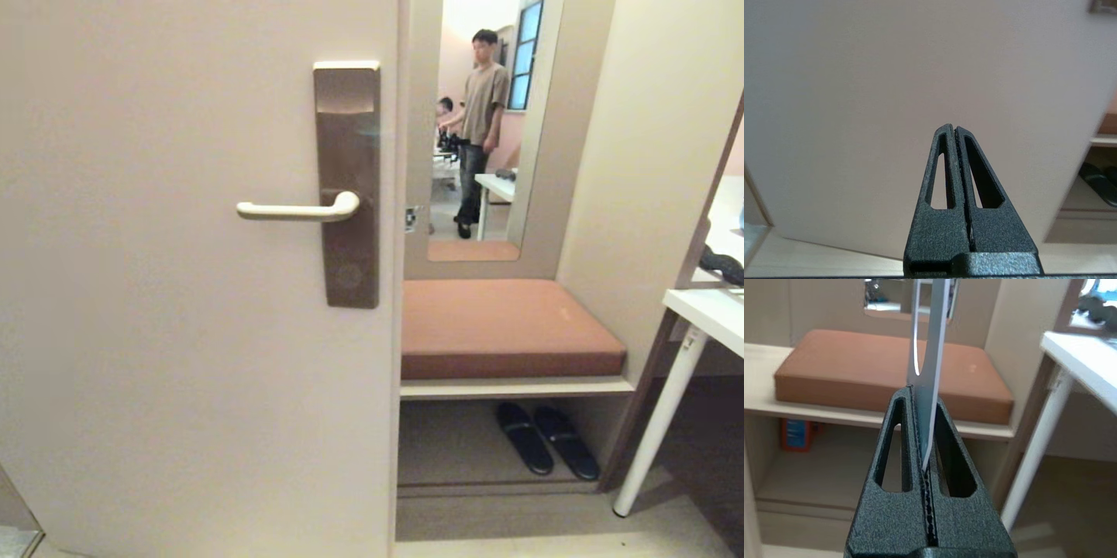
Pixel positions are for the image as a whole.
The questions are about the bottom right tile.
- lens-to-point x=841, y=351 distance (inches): 40.8
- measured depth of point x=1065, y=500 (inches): 54.7
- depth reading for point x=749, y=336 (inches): 46.7
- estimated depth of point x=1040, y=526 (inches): 49.3
